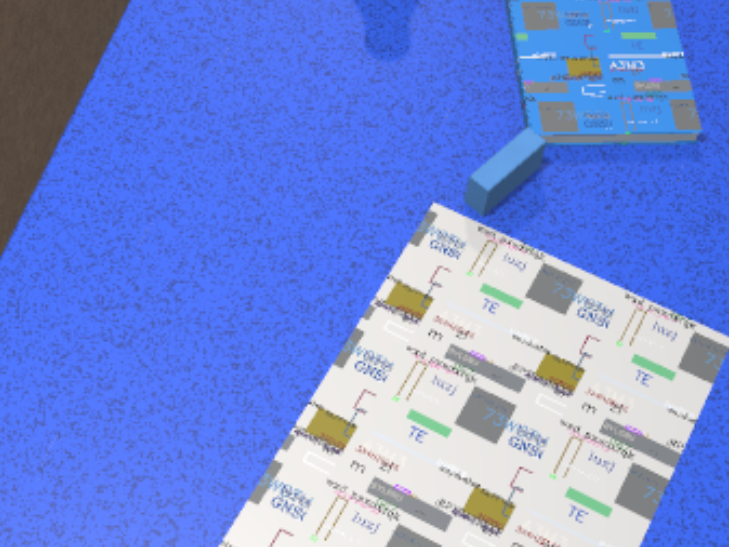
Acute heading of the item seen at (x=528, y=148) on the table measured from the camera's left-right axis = 47 deg
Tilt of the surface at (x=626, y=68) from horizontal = 0 deg
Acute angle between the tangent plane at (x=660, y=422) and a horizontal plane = 0 deg
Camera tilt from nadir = 33 deg
